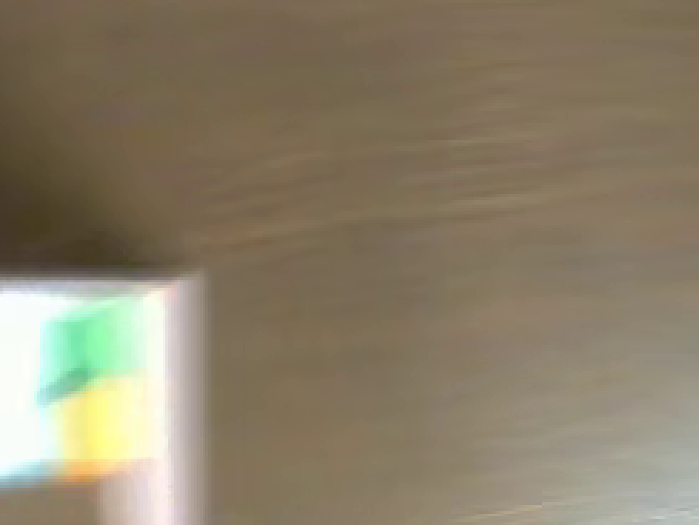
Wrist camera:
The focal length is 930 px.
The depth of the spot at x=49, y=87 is 31.9 cm.
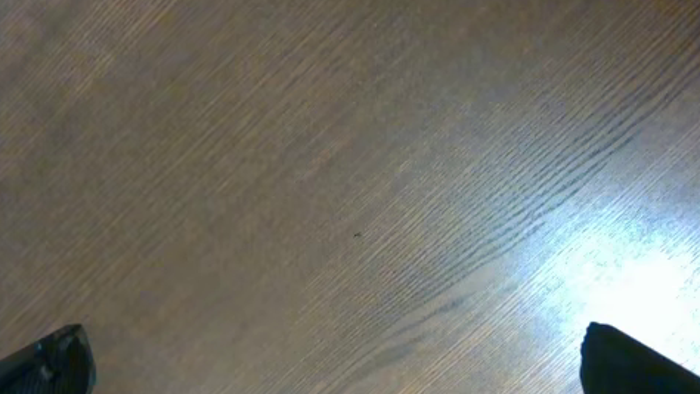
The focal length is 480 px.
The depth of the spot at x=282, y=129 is 31.1 cm.
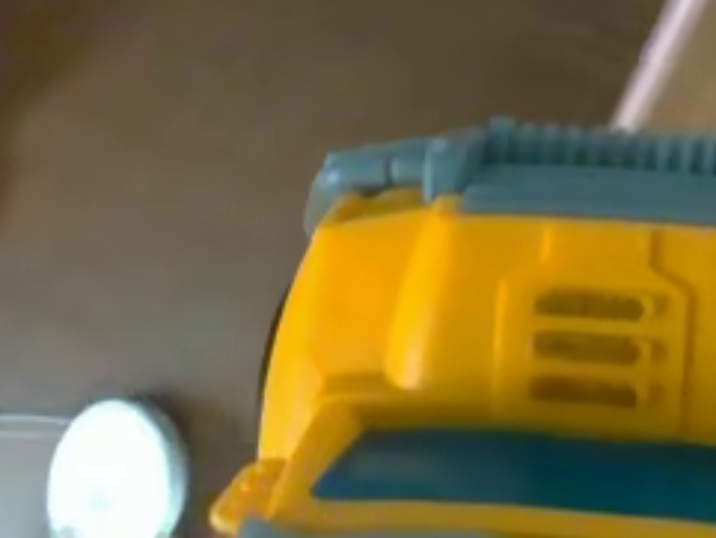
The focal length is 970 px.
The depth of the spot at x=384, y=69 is 31.2 cm.
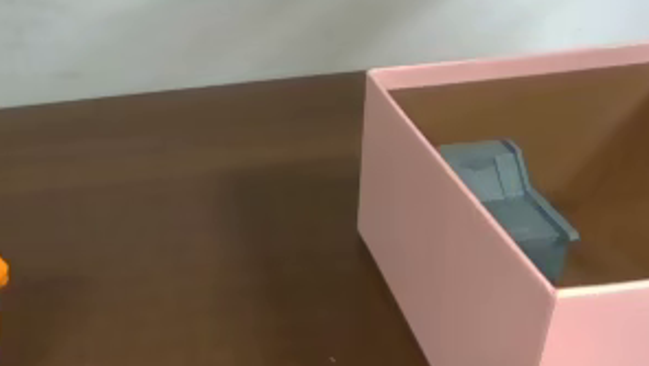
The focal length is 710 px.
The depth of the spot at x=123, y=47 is 58.3 cm.
